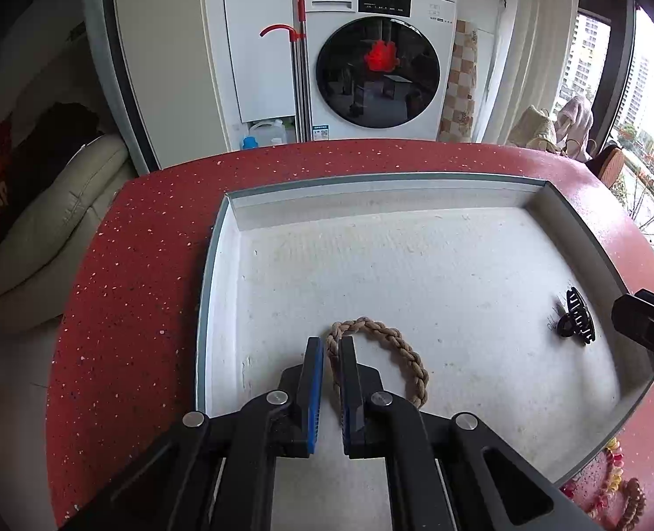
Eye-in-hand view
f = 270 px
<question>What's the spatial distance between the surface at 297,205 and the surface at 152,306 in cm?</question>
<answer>About 12.7cm apart.</answer>
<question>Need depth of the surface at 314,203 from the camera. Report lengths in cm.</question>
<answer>The surface at 314,203 sits about 18.8cm away.</answer>
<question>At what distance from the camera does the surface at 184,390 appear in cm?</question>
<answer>12.7cm.</answer>
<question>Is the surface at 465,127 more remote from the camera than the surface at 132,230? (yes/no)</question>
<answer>Yes.</answer>
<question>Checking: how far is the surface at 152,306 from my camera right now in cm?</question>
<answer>That's 16.2cm.</answer>
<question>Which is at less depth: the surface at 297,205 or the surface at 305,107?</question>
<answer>The closer one is the surface at 297,205.</answer>
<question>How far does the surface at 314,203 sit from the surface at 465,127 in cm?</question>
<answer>About 128.1cm apart.</answer>
